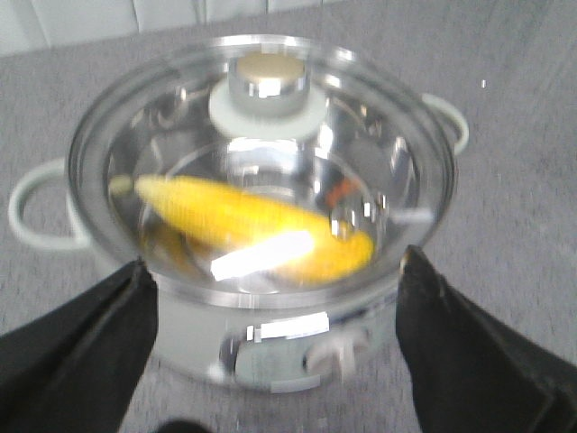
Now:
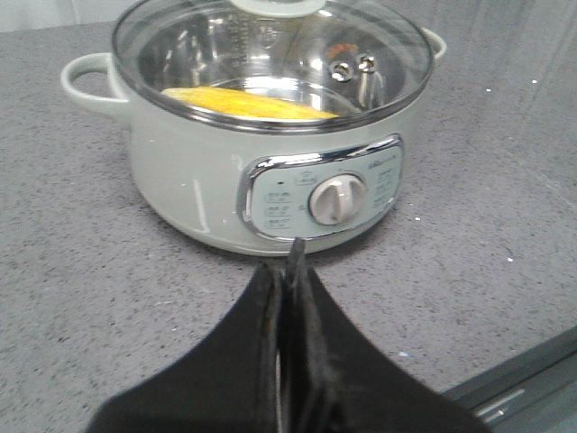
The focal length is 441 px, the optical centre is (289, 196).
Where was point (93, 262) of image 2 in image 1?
hidden
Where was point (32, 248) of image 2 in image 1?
out of view
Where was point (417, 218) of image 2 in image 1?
hidden
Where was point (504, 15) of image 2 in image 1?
[524, 17]
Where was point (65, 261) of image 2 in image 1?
hidden
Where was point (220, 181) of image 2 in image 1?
[198, 342]
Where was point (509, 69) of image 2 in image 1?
[529, 95]
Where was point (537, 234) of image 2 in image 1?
[558, 332]
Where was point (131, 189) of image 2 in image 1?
hidden
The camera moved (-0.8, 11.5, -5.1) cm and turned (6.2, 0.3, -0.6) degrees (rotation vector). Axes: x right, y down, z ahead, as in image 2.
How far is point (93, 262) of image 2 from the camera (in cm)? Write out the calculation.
In image 1: hidden, so can't triangulate
Depth: about 34.5 cm
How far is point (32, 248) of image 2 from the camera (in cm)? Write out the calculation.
In image 1: out of view, so can't triangulate
Depth: about 35.1 cm
